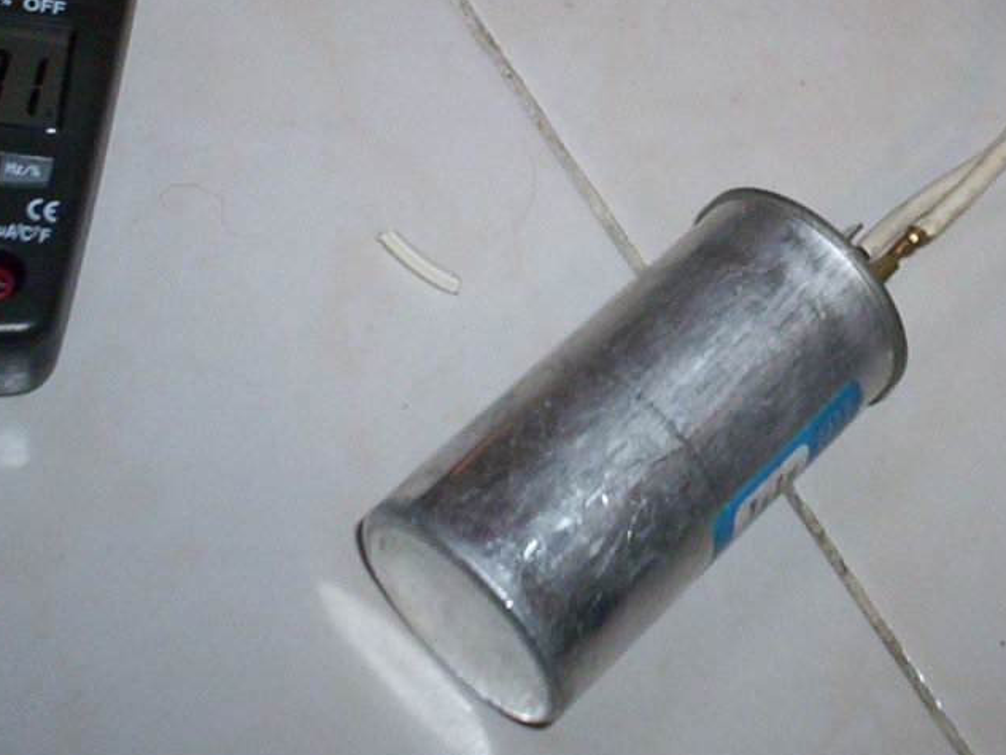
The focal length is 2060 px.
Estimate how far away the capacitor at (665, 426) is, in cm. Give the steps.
Opposite edges: (427, 650), (844, 236)
True span ≈ 10.0 cm
Apparent span = sqrt((844 - 427)^2 + (650 - 236)^2) = 588 px
Distance from the camera = focal length * true span / apparent span = 2060 * 10.0 / 588 = 35.0 cm
